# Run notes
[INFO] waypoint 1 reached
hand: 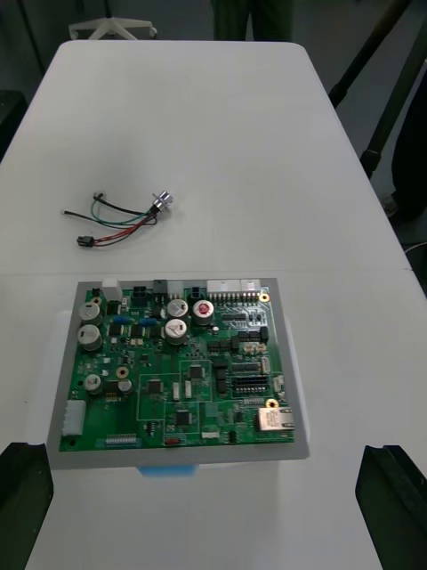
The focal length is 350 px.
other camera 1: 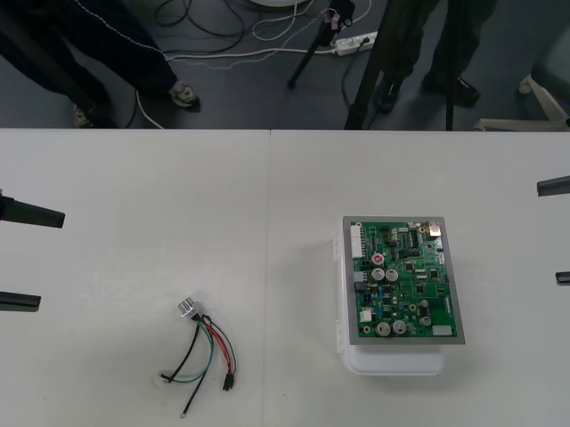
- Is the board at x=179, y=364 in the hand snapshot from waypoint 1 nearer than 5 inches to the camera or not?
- no
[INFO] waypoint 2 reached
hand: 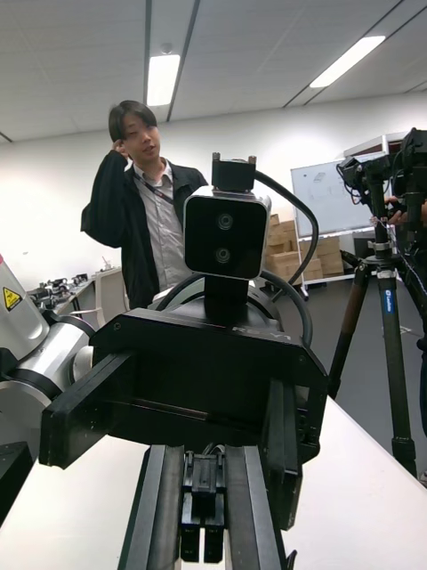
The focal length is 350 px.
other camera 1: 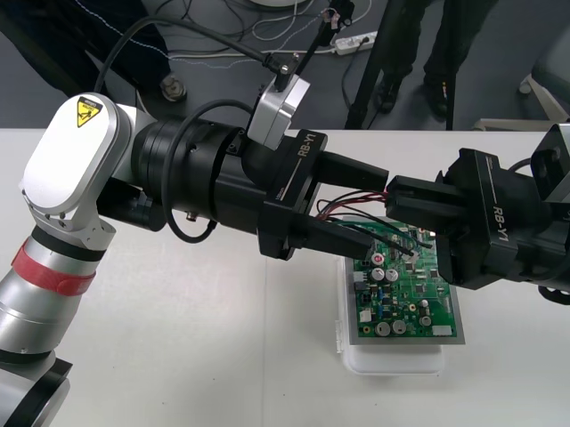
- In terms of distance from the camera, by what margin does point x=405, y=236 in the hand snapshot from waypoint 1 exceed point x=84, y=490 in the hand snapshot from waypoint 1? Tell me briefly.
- 48.1 inches more distance.
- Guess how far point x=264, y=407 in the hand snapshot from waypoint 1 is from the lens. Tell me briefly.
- Roughly 10.7 inches from the viewpoint.
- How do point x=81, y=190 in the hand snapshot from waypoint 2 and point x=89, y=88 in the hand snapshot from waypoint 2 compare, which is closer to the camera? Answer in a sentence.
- It's point x=89, y=88 in the hand snapshot from waypoint 2.
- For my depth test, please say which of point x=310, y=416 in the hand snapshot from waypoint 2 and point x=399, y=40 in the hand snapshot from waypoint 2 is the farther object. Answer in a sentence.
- It would be point x=399, y=40 in the hand snapshot from waypoint 2.
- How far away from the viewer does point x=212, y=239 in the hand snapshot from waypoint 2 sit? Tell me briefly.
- About 6.9 inches.
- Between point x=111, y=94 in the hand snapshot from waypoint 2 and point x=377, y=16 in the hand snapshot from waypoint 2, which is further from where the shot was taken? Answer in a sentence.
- Point x=111, y=94 in the hand snapshot from waypoint 2 is the farther one.
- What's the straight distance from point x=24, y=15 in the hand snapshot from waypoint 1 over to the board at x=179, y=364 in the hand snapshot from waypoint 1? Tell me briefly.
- ~107.5 inches
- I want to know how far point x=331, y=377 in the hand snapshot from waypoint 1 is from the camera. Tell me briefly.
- Somewhere near 17.1 inches.
